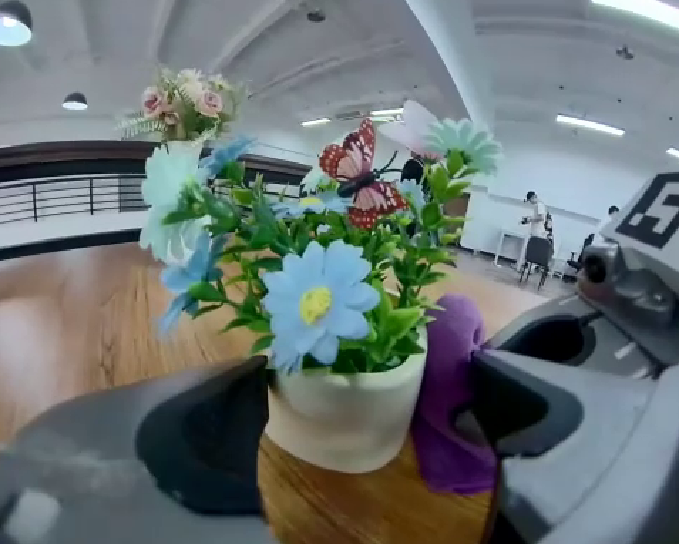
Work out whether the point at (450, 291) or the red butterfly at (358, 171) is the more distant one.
The point at (450, 291)
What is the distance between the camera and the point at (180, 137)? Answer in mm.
About 248 millimeters
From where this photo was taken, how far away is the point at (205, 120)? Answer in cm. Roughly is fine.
About 24 centimeters
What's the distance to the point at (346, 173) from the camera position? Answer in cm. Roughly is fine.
About 8 centimeters
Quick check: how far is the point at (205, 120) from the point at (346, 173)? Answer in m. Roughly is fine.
About 0.31 meters
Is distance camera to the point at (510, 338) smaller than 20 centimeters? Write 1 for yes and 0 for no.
1
